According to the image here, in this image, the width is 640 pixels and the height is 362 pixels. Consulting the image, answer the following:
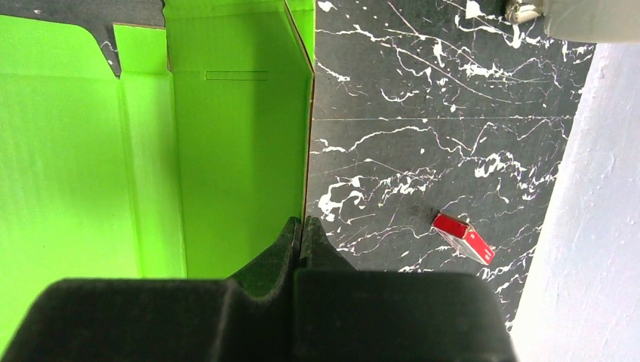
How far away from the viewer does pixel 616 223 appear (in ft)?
1.393

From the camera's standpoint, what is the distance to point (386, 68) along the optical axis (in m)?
0.239

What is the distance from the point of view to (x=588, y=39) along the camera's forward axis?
0.228m

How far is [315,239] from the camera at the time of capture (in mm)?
109

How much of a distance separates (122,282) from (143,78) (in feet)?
0.515

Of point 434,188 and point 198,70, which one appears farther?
point 434,188

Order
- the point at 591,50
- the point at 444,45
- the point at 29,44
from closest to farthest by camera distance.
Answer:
the point at 29,44 < the point at 444,45 < the point at 591,50

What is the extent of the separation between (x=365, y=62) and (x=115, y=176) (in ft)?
0.559

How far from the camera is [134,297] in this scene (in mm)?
32

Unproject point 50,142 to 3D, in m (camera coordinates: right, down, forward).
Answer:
(-0.122, -0.019, 0.147)

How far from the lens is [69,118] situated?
148 millimetres

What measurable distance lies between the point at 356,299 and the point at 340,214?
22.7cm

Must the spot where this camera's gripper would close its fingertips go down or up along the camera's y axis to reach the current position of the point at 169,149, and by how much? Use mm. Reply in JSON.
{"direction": "up", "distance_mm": 36}

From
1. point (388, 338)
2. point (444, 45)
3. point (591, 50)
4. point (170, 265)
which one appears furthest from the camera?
point (591, 50)

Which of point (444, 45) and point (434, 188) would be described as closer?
point (444, 45)

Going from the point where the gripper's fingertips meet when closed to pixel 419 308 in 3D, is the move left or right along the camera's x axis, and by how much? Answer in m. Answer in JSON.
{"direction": "right", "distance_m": 0.017}

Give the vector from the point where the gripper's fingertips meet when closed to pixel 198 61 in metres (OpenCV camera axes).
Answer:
(-0.050, -0.076, 0.006)

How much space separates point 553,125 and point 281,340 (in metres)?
0.466

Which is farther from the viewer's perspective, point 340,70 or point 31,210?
point 340,70

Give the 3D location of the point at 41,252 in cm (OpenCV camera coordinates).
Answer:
(-13.5, 3.3, 15.6)

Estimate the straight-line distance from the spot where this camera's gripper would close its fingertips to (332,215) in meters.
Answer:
0.107

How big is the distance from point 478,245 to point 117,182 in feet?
0.994

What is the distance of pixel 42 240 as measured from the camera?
0.155 m

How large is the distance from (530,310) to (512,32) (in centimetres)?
44.5

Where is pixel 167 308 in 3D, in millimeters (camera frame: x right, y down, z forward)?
(-15, 12, 31)

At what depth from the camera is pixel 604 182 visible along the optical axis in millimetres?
429

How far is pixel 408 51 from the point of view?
0.245m
